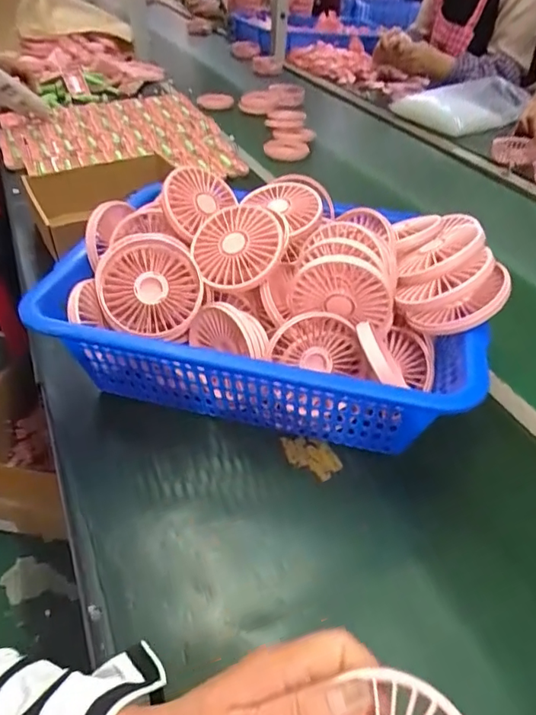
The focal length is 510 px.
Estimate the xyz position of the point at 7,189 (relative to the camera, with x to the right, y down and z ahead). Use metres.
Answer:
(-0.388, -0.251, 0.767)

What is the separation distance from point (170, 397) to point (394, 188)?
96.7 centimetres

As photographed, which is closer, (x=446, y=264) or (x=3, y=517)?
(x=446, y=264)

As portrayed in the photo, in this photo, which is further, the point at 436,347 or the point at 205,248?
the point at 205,248

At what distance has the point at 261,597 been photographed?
36.9 centimetres

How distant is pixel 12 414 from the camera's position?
1.17 meters

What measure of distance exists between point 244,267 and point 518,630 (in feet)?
1.18

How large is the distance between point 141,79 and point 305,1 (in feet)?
4.42

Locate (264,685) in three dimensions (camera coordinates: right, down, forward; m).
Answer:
(-0.002, 0.146, 0.228)

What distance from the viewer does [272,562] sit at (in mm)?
389

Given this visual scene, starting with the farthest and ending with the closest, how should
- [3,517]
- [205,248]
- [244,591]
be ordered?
[3,517], [205,248], [244,591]

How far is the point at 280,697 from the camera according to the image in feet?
0.73

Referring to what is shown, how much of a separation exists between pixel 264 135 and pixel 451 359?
0.96m

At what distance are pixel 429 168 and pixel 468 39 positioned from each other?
757 millimetres

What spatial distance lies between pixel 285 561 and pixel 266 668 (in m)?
0.16

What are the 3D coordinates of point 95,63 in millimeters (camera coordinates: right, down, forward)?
(-416, -708, 1239)

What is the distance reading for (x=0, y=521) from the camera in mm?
1102

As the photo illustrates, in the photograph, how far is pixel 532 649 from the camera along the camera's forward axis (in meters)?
0.36

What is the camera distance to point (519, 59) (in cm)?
152.8

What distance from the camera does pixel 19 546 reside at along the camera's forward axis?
1110 mm

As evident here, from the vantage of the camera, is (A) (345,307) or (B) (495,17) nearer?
(A) (345,307)

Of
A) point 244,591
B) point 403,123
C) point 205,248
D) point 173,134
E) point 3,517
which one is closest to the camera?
point 244,591

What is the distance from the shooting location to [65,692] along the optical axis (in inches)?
10.27
